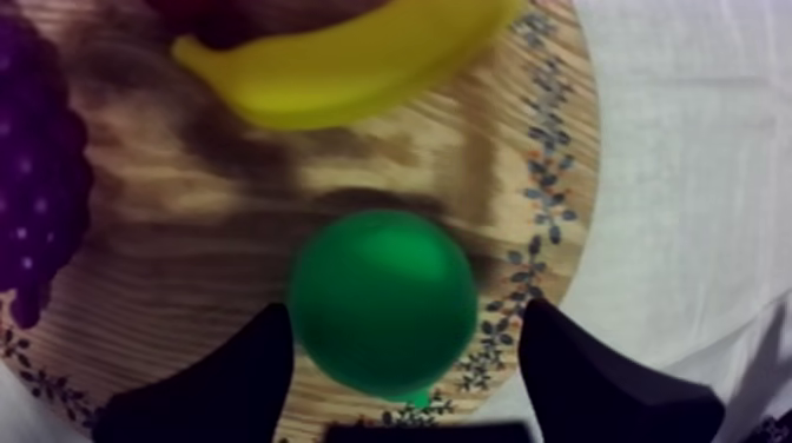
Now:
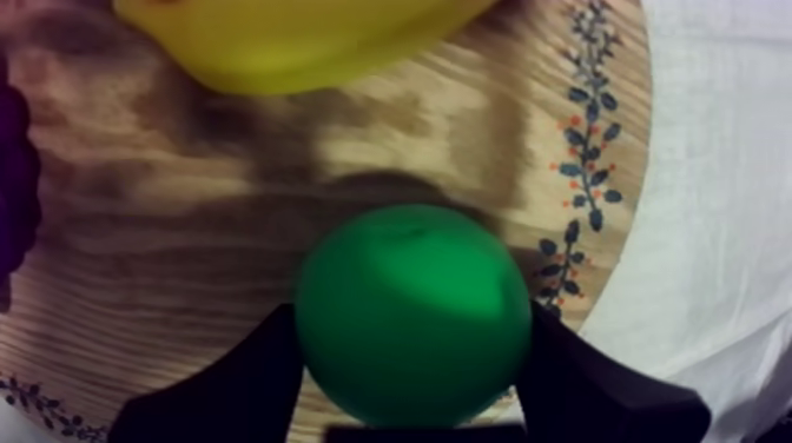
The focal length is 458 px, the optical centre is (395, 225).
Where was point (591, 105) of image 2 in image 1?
[548, 141]
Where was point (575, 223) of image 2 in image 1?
[537, 237]
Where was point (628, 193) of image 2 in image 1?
[582, 212]
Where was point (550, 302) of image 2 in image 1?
[519, 305]
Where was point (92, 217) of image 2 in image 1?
[136, 225]
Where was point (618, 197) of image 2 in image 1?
[573, 215]
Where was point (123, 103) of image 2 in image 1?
[171, 131]
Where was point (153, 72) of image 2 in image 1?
[198, 107]
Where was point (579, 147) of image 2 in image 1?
[538, 175]
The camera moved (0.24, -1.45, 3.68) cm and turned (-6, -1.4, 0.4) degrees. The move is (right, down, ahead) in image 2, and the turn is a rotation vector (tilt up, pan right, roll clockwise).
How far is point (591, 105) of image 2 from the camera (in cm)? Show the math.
Same point in image 1: (548, 141)
Lens distortion: too large to triangulate
Depth by eye ≈ 14.1 cm
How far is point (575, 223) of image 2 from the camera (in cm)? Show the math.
Same point in image 1: (537, 237)
Lens distortion: too large to triangulate
Depth by eye ≈ 15.7 cm
